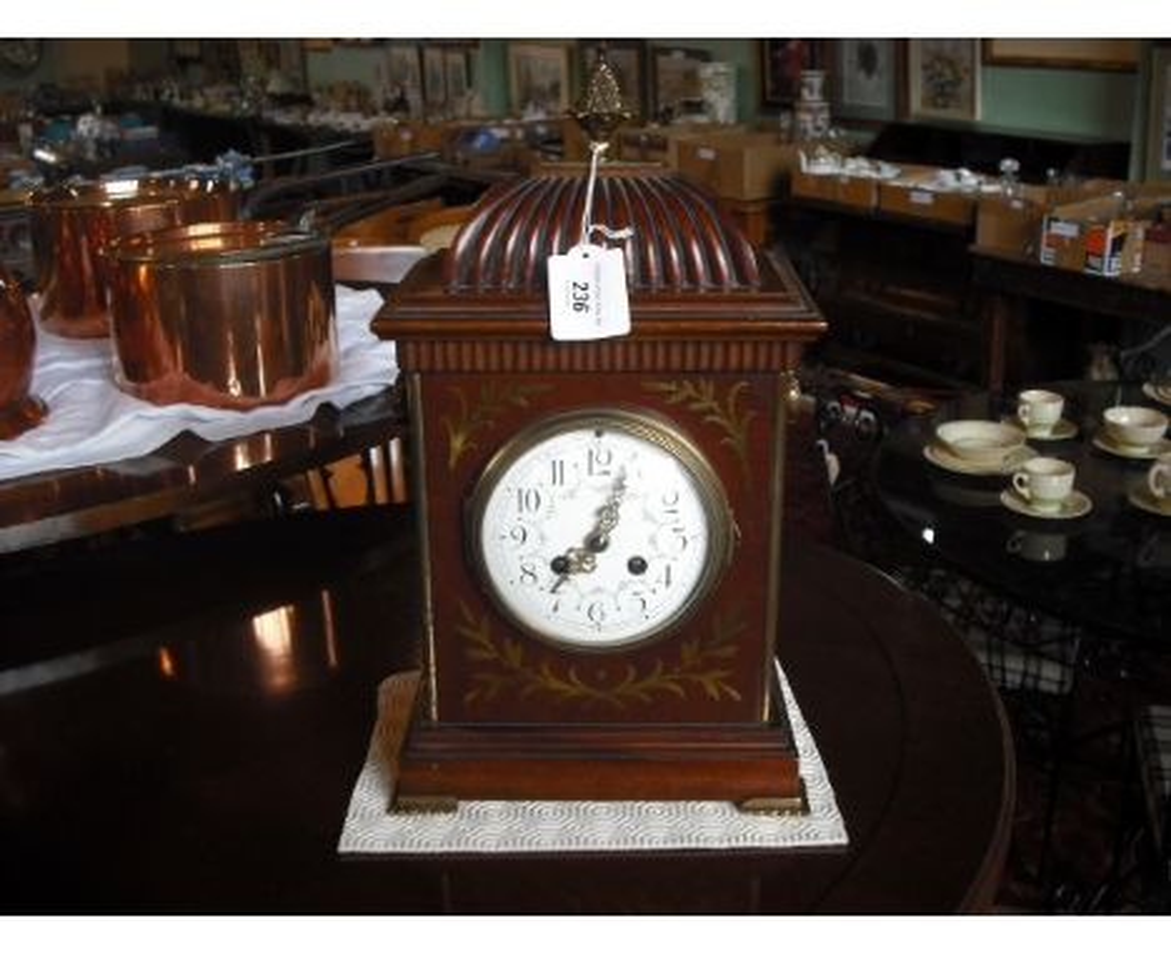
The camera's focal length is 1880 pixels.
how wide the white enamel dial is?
0.142 meters
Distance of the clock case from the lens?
1.116 meters
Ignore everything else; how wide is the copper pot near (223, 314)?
0.167 meters
